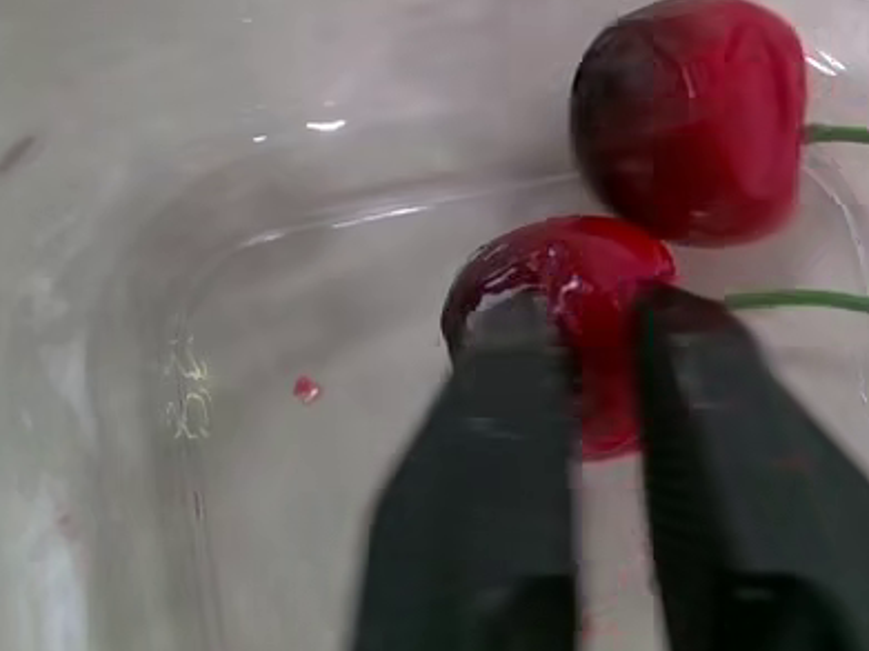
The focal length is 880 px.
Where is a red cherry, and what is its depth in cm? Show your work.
Position in the image: (692, 89)
Edge pixels: (572, 119), (803, 119)
Apparent size = 803 - 572 = 231 px
Physical size ≈ 2.8 cm
Depth = focal length × physical size / apparent size = 880 × 2.8 / 231 = 10.7 cm
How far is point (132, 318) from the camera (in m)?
0.119
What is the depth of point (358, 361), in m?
0.120
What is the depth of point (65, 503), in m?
0.117
